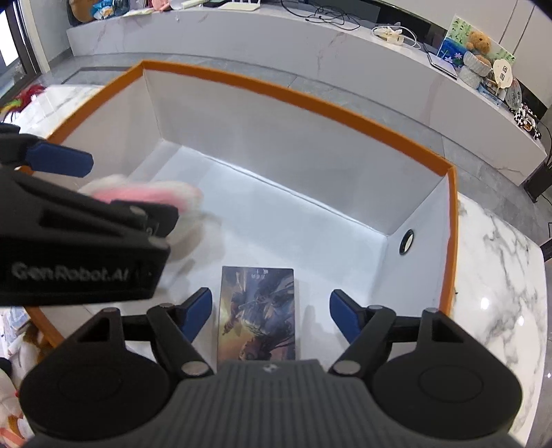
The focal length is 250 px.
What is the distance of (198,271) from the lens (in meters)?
0.216

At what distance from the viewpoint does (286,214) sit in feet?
0.816

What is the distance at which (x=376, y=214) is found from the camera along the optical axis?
0.745 ft

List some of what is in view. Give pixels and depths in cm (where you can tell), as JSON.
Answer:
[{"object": "marble table", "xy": [499, 292]}, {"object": "flat picture card", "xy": [257, 313], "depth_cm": 18.0}]

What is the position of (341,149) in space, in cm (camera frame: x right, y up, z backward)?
(5.4, 6.4, -18.7)

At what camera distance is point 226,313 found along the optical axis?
0.178 m

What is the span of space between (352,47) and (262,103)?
105.5 cm

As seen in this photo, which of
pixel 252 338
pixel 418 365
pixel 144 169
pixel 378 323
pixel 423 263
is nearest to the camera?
pixel 418 365

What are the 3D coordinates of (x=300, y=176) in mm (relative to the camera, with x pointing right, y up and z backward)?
(27, 52, -235)

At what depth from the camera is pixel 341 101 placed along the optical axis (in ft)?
3.379

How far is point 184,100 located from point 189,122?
26mm

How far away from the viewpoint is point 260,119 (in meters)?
0.197

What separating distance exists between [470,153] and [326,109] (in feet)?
4.350

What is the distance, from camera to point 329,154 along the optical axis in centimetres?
19.7

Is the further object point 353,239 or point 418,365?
point 353,239

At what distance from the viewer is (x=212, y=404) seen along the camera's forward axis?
43 mm

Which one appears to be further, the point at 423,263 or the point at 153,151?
the point at 153,151

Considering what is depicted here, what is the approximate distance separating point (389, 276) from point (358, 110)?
1.034 metres
